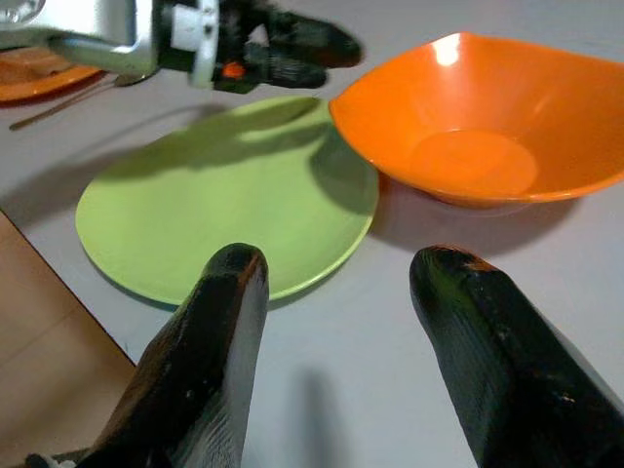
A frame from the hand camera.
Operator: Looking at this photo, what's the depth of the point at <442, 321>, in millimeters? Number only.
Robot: 84
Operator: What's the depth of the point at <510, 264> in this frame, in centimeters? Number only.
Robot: 22.5
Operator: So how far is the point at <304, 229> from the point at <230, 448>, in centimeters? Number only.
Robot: 19.7
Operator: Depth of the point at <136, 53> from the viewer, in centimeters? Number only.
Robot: 22.6
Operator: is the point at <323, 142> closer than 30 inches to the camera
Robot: Yes.
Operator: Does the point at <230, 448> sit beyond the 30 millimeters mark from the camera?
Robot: Yes.
